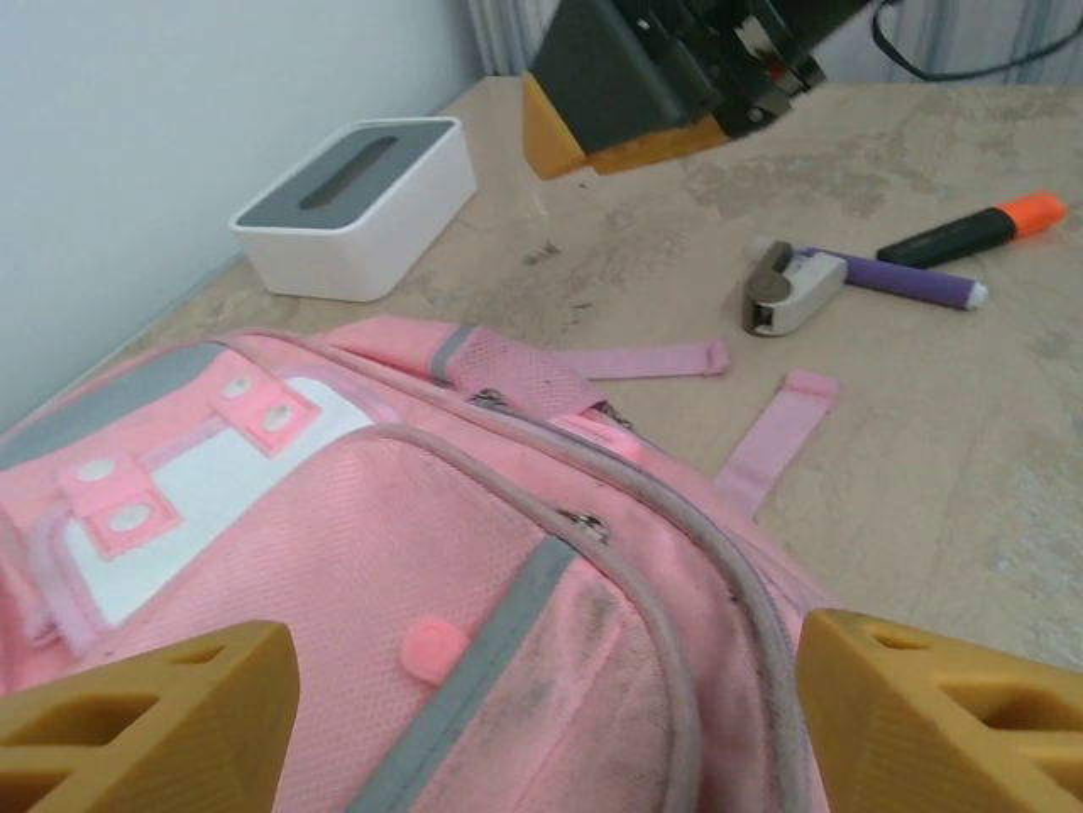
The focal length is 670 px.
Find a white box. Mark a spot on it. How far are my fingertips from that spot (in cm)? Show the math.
Where the fingertips would meet: pixel (549, 652), depth ~ 9.3 cm
White box: pixel (347, 221), depth ~ 45.6 cm
Forward = object depth - fingertip depth = 45.6 - 9.3 = 36.3 cm
Right of the fingertips ~ -13.1 cm
Down from the fingertips ~ -16.2 cm
Distance = sqrt(forward**2 + right**2 + down**2) = sqrt(36.3**2 + (-13.1)**2 + (-16.2)**2) = 41.9 cm
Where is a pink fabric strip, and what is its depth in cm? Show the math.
Position in the image: (806, 397)
Edge pixels: (756, 422), (797, 452)
Span in the image = sqrt((797 - 756)**2 + (452 - 422)**2) = 51 px
Actual span ~ 2.5 cm
Distance from the camera = focal length * actual span / span in the image = 670 * 2.5 / 51 = 32.8 cm
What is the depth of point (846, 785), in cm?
8.1
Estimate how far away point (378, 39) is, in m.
0.74
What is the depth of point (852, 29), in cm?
61.6
